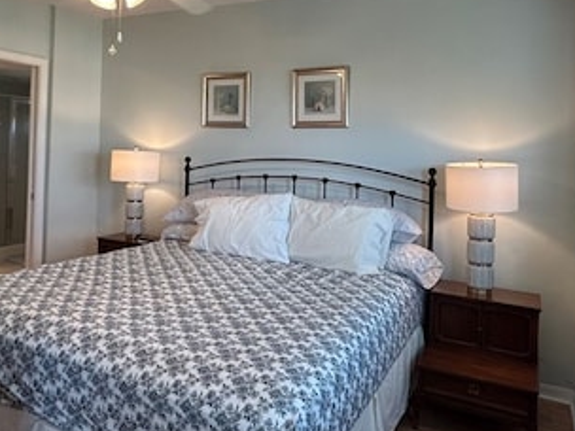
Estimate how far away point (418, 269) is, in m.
2.90
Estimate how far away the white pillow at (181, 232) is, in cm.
369.7
